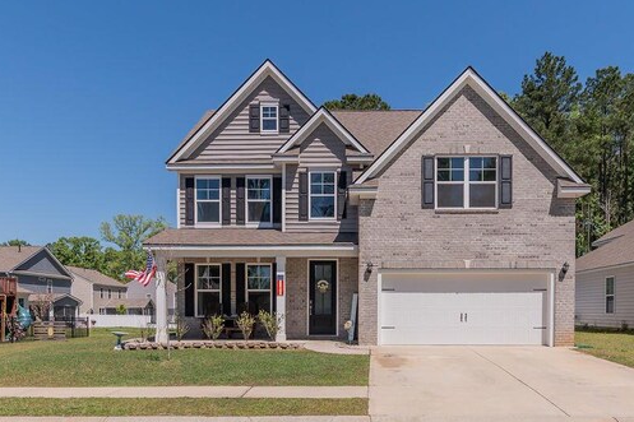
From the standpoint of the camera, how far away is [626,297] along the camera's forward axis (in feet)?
77.6

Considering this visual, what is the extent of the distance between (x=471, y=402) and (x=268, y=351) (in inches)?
302

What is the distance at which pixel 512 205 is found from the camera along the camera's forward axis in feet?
53.0

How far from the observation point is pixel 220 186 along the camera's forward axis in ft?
63.6

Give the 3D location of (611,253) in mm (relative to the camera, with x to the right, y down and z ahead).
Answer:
(14661, 2089, 25518)

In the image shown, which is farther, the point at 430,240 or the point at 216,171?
the point at 216,171

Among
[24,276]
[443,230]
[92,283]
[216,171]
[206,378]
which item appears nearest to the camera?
[206,378]

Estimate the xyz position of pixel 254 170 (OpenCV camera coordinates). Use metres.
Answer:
(-2.24, -1.47, 19.17)

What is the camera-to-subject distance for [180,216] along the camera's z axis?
19.4 metres

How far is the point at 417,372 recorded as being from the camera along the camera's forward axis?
1133cm

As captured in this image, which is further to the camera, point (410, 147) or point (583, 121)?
point (583, 121)

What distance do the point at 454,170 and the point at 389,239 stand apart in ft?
9.90

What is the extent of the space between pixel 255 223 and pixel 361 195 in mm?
4601

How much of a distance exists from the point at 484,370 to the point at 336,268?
7443 millimetres

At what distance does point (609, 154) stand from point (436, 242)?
1314 inches

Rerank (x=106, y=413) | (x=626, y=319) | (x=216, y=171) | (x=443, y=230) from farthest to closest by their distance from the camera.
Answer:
(x=626, y=319) > (x=216, y=171) > (x=443, y=230) > (x=106, y=413)

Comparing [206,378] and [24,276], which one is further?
[24,276]

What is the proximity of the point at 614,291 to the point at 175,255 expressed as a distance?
20603 millimetres

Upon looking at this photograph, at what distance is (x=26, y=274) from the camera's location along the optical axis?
45522 mm

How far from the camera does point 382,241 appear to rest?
1650cm

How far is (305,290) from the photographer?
720 inches

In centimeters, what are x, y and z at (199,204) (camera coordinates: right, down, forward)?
(-427, -23, 1943)

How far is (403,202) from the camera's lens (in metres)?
16.5
